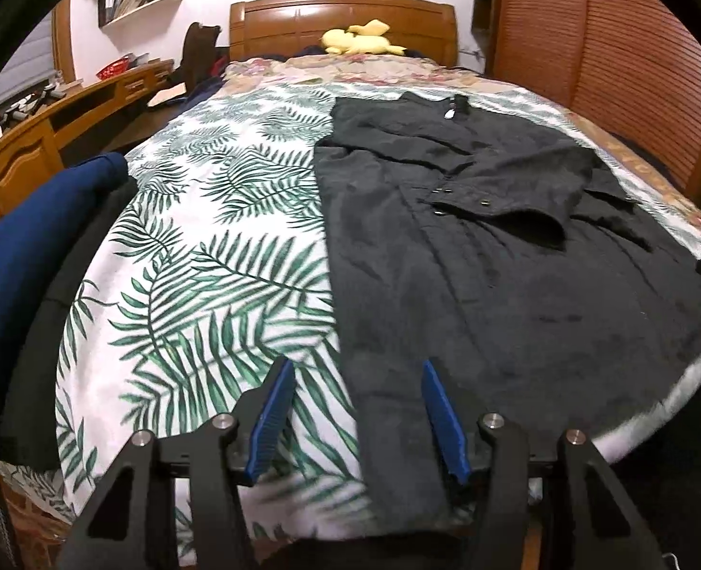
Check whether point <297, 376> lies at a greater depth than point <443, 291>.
Nope.
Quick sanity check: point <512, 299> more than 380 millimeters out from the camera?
Nope.
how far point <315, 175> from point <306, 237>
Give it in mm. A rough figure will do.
Roughly 113 millimeters.
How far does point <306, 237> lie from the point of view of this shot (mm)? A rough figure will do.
Roughly 222 millimeters.
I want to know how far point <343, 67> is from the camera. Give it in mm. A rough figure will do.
Roughly 1169 millimeters.
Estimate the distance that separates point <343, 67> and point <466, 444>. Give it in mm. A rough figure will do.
Roughly 1578 millimeters.
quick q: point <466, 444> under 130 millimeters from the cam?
Yep.
